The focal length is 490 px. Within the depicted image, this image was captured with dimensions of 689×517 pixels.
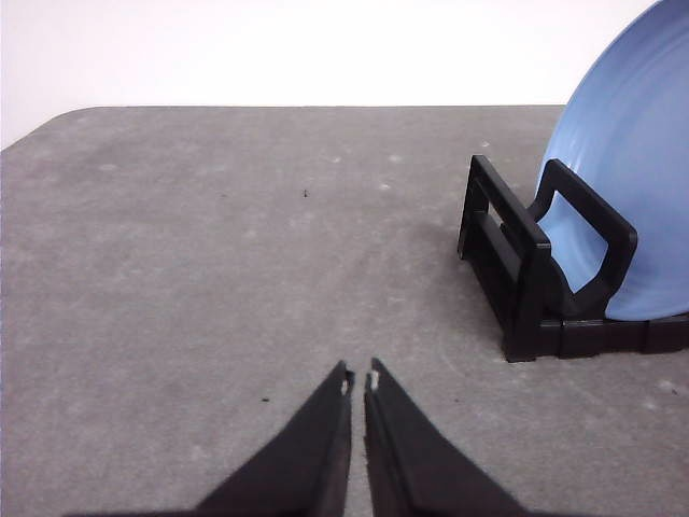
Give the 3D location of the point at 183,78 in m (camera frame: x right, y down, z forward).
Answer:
(-0.238, -0.245, 0.671)

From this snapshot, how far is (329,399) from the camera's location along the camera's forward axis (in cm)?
10.2

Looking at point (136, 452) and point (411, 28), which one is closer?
point (136, 452)

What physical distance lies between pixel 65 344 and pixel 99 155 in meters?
0.32

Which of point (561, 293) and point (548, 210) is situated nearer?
point (561, 293)

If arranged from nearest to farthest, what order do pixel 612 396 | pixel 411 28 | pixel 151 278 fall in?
pixel 612 396 < pixel 151 278 < pixel 411 28

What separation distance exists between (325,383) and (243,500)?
41 mm

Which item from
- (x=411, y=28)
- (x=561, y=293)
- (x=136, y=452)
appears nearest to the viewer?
(x=136, y=452)

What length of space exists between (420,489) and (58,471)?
0.22 m

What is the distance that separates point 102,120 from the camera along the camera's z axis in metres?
0.64

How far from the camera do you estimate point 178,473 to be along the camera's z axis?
8.72 inches

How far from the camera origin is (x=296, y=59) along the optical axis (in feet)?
2.18

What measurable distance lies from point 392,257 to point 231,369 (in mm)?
150

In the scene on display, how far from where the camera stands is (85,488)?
0.21m

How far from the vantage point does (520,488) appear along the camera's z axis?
21.6 centimetres

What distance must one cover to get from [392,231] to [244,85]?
1.296 feet

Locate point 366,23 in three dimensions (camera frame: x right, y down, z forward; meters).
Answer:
(0.011, -0.306, 0.642)

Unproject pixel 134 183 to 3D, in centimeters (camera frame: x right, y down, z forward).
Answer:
(-21.7, -7.2, 47.6)

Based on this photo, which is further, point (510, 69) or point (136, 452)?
point (510, 69)

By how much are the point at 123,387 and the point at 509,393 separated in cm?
20.6

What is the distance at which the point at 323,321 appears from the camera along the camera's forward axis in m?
0.31

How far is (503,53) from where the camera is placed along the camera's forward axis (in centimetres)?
66.7

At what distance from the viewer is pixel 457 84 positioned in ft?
2.25
